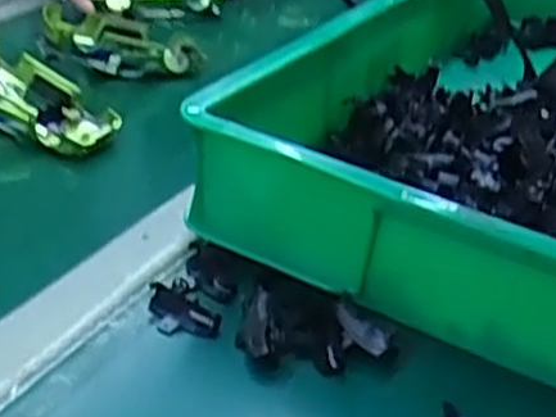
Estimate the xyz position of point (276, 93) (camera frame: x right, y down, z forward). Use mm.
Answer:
(-1, -73, 585)

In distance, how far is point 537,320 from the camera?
0.440 m

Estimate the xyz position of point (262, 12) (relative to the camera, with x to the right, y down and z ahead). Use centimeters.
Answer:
(-1.6, -20.5, 97.1)

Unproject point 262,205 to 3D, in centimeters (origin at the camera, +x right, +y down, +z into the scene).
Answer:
(-0.8, -0.1, 49.2)

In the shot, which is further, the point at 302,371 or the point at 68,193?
the point at 68,193

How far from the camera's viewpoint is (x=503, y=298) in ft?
1.454

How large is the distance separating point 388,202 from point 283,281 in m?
0.090

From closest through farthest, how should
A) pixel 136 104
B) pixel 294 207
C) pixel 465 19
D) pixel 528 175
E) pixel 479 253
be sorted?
pixel 479 253
pixel 294 207
pixel 528 175
pixel 136 104
pixel 465 19

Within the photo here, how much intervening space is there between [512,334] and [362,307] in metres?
0.080

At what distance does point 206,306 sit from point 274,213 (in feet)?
0.198

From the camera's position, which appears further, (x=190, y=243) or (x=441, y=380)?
(x=190, y=243)

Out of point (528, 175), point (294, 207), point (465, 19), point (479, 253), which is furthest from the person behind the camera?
point (465, 19)

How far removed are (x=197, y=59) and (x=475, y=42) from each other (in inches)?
10.68

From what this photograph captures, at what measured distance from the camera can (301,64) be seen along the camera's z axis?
1.952ft

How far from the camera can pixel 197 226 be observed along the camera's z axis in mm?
524

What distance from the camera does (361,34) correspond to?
66.8 centimetres

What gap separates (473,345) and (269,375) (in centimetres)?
11.1

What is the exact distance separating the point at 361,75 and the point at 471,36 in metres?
0.215

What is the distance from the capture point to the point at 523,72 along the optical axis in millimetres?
781

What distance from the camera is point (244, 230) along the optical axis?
50.7 centimetres

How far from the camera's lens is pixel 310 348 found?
0.460m

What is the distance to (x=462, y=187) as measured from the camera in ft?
1.938

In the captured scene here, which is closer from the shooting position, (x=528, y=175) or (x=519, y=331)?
(x=519, y=331)
